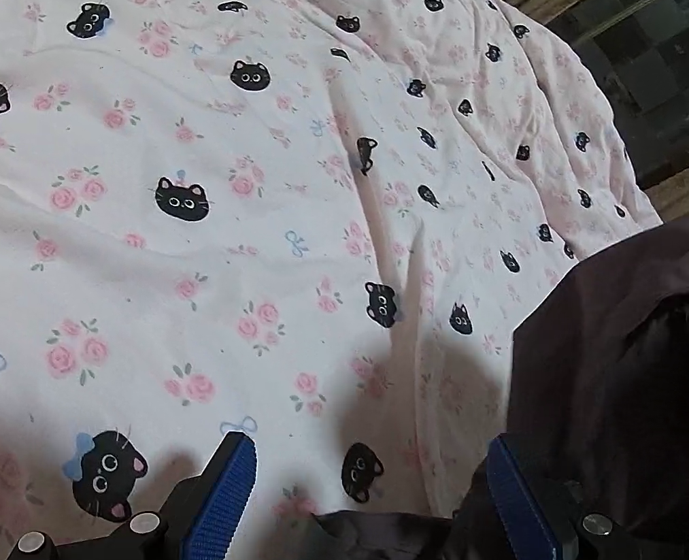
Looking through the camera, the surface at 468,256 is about 15 inches away.
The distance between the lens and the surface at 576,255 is 25 inches.
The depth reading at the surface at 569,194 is 23 inches.
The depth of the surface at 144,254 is 7 inches.
